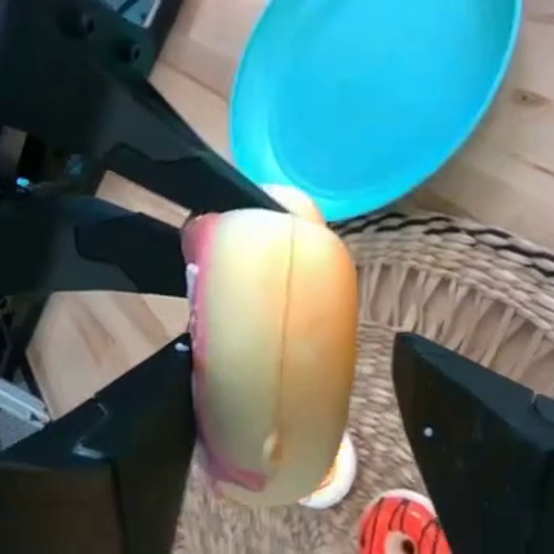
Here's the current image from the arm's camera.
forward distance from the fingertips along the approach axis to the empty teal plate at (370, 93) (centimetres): 23.5
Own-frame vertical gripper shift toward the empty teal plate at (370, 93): up
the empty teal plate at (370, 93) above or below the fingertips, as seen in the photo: above
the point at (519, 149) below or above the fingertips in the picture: above
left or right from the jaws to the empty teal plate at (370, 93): right
